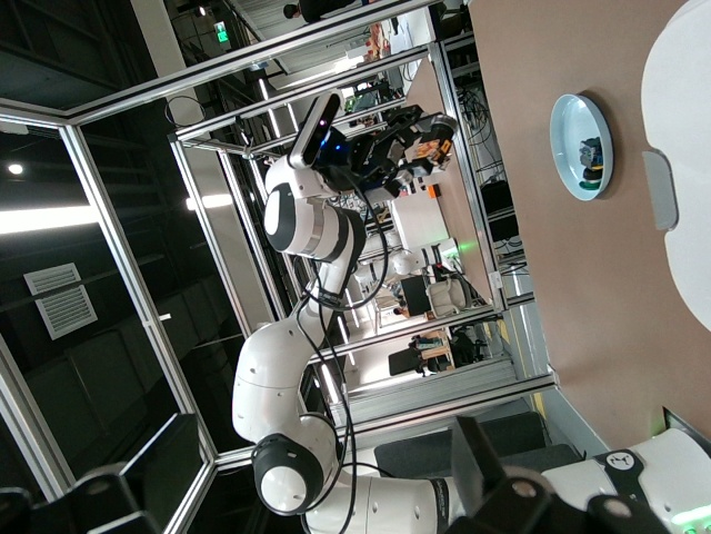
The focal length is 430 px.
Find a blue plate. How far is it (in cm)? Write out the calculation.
Pixel: (571, 135)
Edges: (573, 95), (590, 199)
Span in pixels = √((590 - 573)² + (199 - 95)²) = 105 px
Physical span ≈ 17.5 cm
Distance from the camera = focal length × physical span / span in pixels = 430 × 17.5 / 105 = 71.7 cm
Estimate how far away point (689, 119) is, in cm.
28.6
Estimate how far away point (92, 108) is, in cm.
119.5
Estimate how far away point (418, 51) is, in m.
1.796
